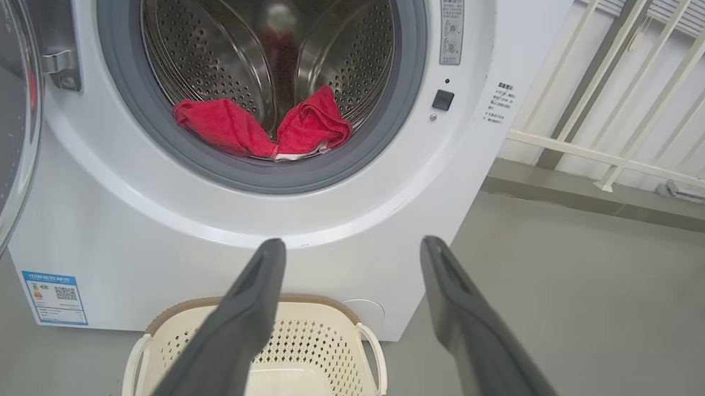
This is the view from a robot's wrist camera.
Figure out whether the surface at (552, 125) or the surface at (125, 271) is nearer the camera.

the surface at (125, 271)

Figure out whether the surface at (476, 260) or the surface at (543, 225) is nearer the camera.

the surface at (476, 260)

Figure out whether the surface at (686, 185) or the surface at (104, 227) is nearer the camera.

the surface at (104, 227)

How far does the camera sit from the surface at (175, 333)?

46.5 centimeters

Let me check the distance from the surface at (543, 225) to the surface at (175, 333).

117.9 centimeters

